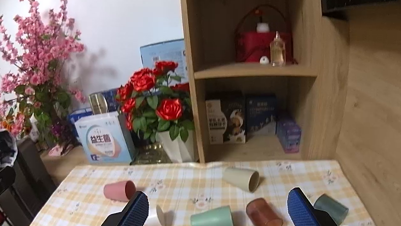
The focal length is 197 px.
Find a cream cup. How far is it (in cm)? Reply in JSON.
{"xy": [241, 179], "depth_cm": 59.5}
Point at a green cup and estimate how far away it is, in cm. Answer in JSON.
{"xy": [212, 220], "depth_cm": 45.6}
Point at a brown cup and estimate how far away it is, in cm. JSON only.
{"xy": [264, 217], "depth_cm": 44.0}
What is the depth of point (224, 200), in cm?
58.8
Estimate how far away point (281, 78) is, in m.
0.909
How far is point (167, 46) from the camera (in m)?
0.800
